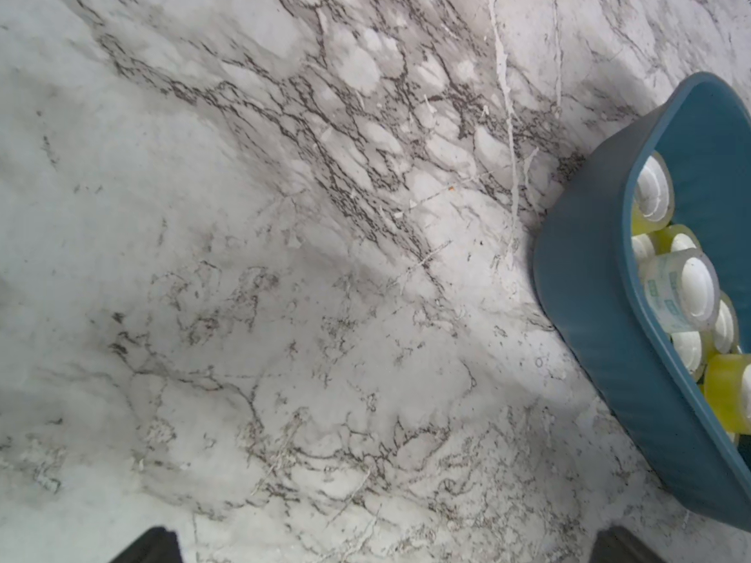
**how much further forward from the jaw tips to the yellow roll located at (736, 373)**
6.2 in.

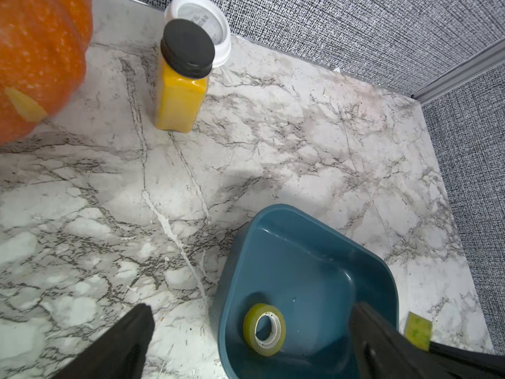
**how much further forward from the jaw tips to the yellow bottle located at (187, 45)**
5.4 in.

